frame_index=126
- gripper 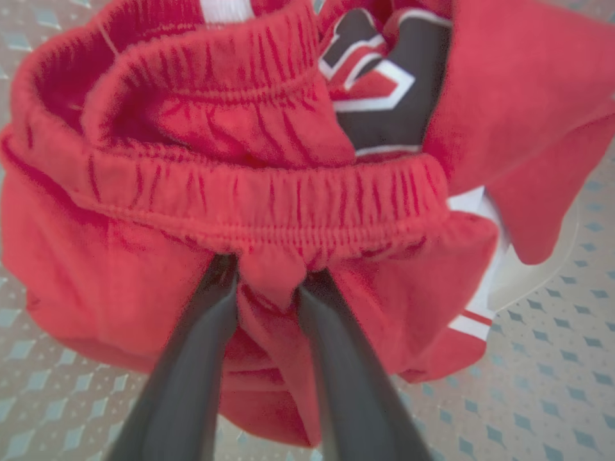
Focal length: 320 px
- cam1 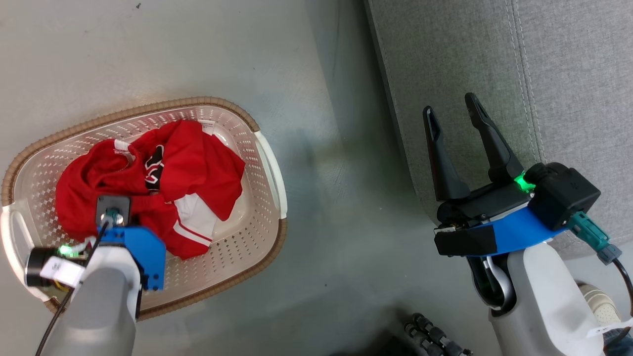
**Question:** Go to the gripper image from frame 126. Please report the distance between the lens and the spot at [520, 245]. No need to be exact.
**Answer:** 6 inches

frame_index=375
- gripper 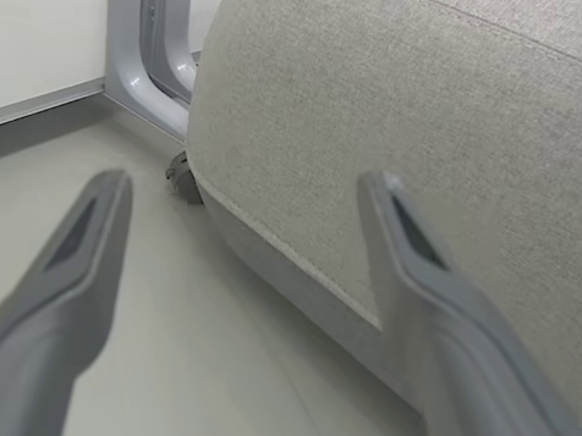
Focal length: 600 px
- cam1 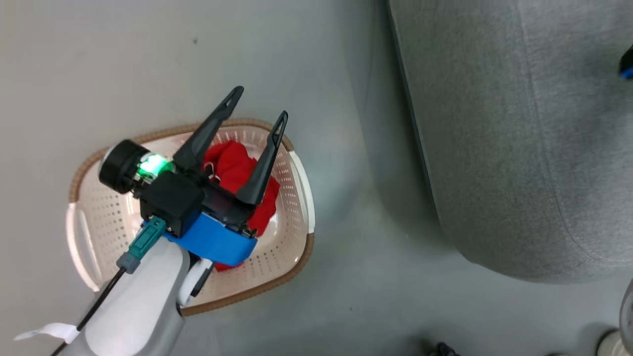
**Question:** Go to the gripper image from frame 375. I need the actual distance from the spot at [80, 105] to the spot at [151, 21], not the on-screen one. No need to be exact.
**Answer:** 6 inches

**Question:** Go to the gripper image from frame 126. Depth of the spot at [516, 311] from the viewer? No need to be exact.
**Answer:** 7 inches

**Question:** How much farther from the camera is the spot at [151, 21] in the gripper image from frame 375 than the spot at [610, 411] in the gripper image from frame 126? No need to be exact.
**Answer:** 23 inches

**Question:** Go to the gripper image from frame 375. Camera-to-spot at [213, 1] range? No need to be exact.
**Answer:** 30 inches

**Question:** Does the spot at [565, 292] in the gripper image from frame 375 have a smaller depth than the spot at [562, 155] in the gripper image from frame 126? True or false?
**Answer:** False

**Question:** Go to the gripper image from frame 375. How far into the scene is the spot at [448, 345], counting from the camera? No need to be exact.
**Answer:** 3 inches

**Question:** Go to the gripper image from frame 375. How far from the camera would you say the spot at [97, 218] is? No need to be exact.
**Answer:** 4 inches

